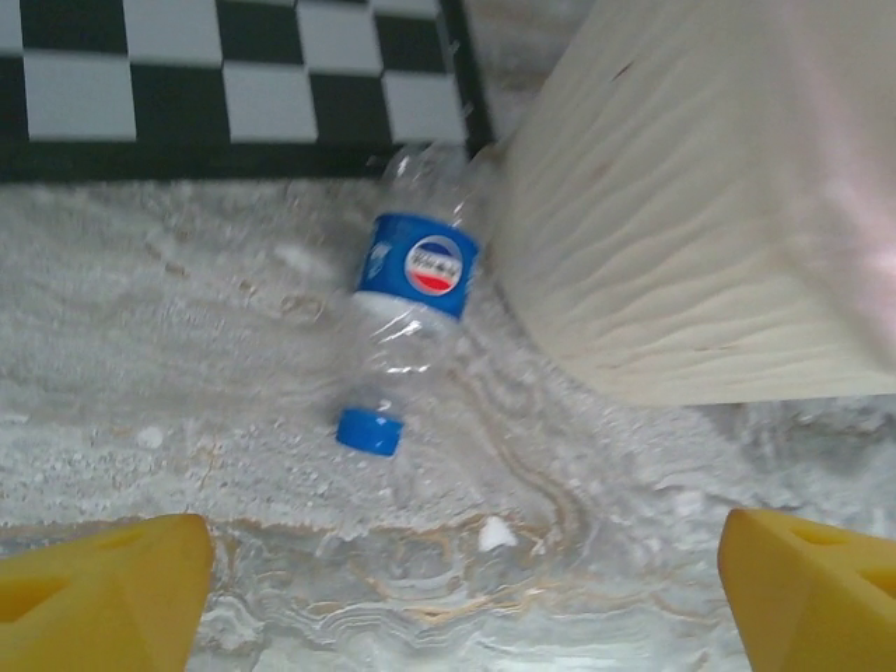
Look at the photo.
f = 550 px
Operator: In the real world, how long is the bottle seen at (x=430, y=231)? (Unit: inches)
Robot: 6.1
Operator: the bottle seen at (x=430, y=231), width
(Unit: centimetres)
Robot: 5.1
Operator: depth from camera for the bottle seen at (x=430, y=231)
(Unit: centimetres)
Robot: 25.9
